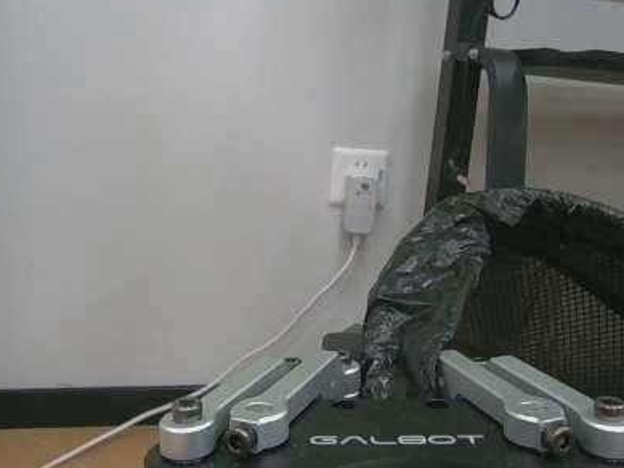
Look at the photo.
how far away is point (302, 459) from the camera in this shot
approx. 13.7 centimetres
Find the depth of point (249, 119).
approx. 89.3 centimetres
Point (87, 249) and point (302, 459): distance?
approx. 82.6 centimetres
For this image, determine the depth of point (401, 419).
approx. 15.5 centimetres
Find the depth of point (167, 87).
approx. 86.2 centimetres
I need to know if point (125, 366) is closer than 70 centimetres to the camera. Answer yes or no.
no
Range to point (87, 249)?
approx. 90.1 centimetres
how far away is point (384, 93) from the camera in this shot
approx. 91.7 centimetres
